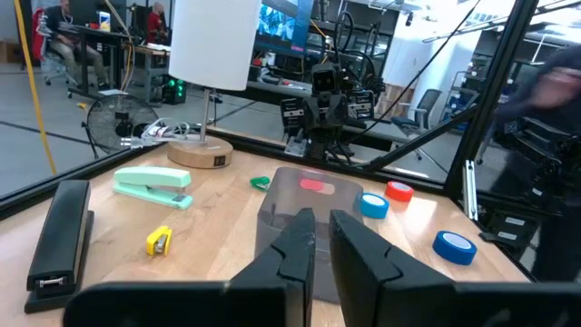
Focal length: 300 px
Compared with the mint-green stapler near column 140, row 181, the black stapler near column 55, row 273 is, in distance from the camera, closer.
Sliding the black stapler near column 55, row 273 over to the mint-green stapler near column 140, row 181 would move it in the image in this vertical direction: up.
The direction the mint-green stapler near column 140, row 181 must move sideways to be horizontally centred in the image is right.
